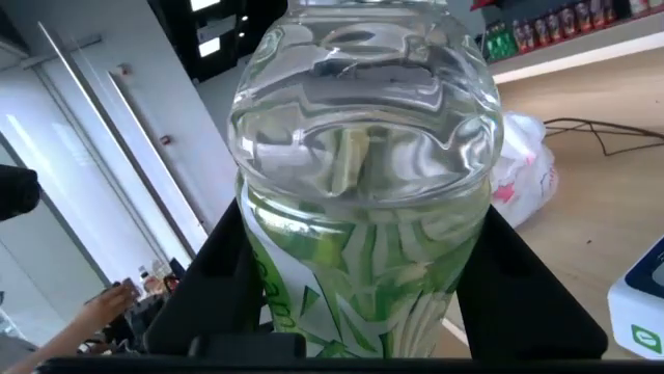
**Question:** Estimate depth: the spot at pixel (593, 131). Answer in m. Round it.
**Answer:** 0.63 m, roughly.

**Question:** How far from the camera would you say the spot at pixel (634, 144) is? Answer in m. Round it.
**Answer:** That's 0.55 m.

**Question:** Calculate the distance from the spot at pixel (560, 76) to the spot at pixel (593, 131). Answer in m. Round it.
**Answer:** roughly 0.13 m

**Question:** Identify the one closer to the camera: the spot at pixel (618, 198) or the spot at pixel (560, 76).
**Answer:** The nearer one is the spot at pixel (618, 198).

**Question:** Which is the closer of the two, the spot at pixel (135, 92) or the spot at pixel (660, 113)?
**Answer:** I'd say the spot at pixel (660, 113).

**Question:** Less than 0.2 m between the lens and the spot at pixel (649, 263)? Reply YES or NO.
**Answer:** NO.

